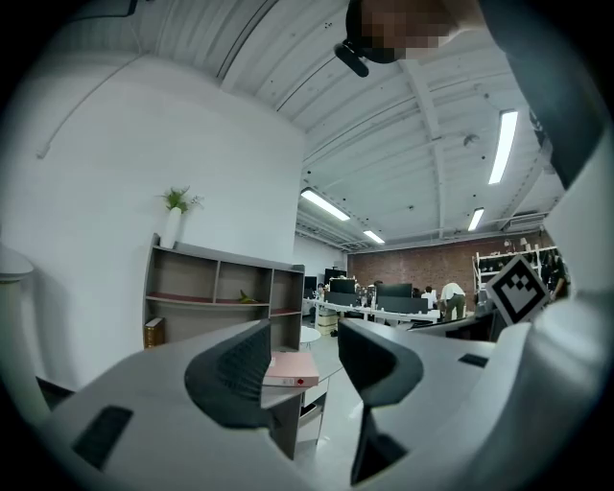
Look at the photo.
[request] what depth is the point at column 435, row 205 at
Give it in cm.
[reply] 250.4cm
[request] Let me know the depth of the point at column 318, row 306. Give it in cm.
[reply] 329.9cm
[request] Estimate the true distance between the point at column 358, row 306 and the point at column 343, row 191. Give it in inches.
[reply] 87.9in
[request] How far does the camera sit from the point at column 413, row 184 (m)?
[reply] 2.102m
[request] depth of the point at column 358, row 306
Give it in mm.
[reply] 2545mm
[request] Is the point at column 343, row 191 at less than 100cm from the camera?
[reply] nope
